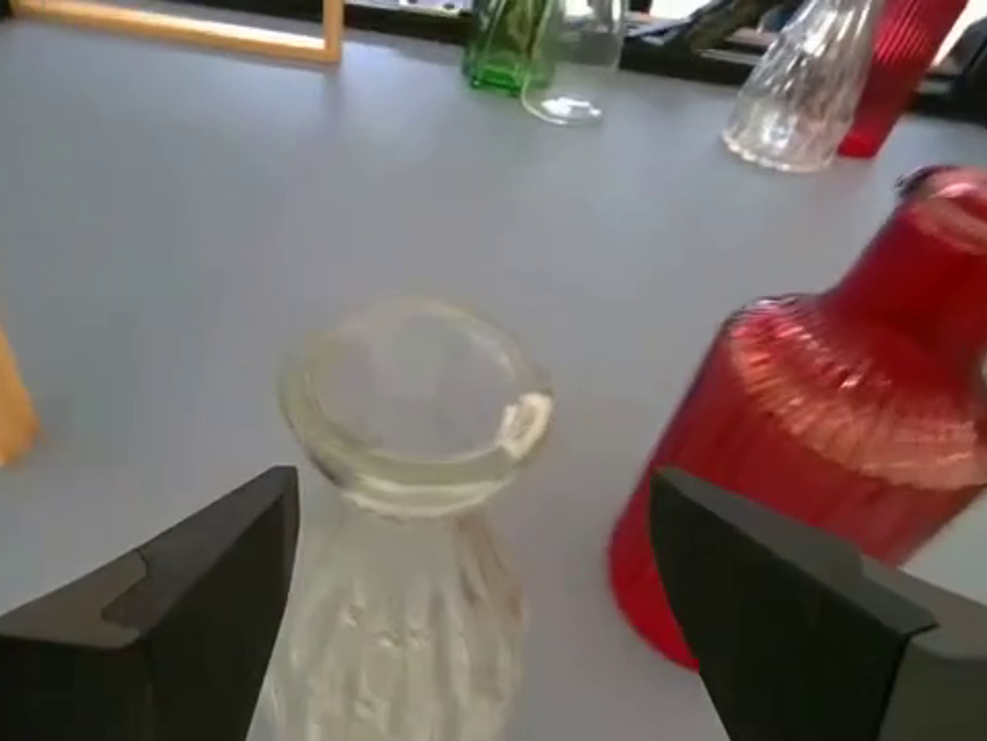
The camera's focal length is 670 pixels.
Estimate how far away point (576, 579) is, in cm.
19.5
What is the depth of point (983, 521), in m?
0.223
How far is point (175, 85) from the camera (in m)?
0.425
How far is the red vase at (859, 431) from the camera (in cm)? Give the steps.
True size ≈ 5.5 cm
Opposite edges: (757, 301), (937, 530)
Apparent size = √((937 - 757)² + (530 - 301)²) = 291 px
Depth = focal length × true size / apparent size = 670 × 5.5 / 291 = 12.7 cm
